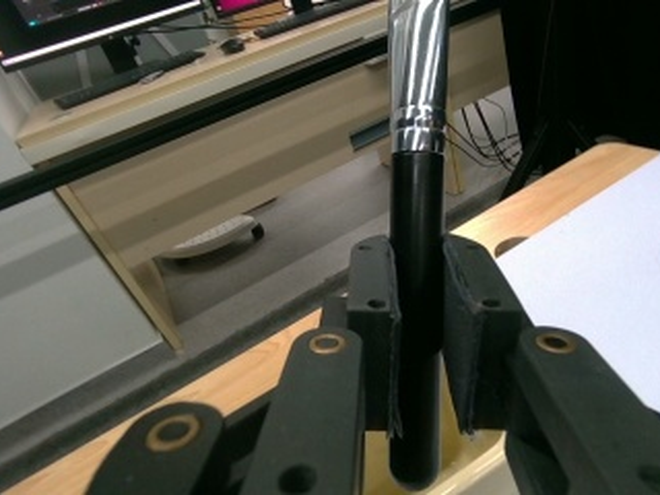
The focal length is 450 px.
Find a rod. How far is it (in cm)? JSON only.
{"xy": [421, 46], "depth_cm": 9.5}
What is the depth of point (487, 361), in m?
0.076
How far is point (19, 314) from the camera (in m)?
1.174
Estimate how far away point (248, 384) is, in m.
0.404
